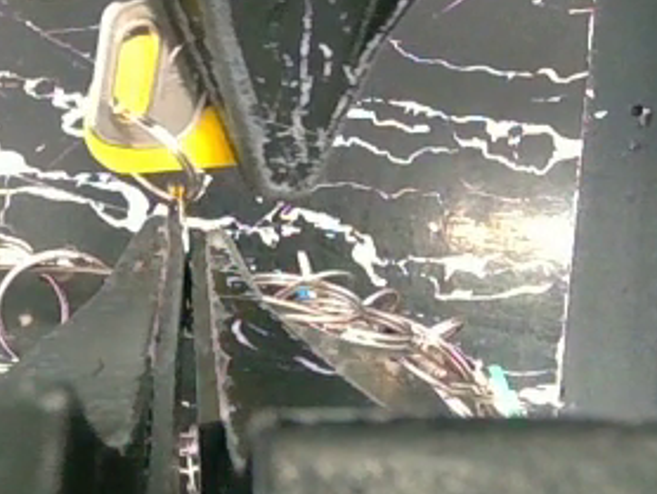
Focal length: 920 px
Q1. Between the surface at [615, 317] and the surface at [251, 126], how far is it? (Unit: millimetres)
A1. 264 mm

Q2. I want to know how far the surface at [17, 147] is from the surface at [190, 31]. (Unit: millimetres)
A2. 325 mm

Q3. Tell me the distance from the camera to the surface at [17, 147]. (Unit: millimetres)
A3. 424 mm

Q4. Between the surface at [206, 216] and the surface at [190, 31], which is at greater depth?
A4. The surface at [206, 216]

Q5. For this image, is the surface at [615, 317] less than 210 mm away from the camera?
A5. No

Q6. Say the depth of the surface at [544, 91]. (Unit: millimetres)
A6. 410 mm

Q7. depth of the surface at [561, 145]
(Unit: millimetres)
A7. 398 mm

